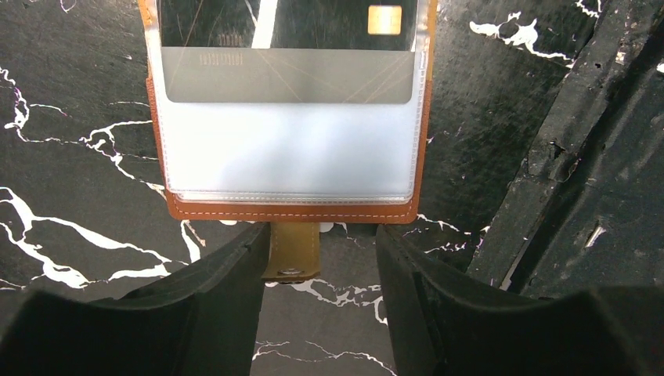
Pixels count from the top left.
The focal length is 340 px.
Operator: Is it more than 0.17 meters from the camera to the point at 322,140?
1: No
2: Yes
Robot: 1
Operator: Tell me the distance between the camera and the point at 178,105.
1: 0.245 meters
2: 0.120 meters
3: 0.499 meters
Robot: 2
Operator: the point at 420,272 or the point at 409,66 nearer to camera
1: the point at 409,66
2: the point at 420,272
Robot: 2
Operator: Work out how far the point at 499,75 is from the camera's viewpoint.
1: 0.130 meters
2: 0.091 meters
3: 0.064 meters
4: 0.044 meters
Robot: 1
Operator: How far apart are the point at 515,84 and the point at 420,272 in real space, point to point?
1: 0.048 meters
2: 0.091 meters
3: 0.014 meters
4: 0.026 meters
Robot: 2
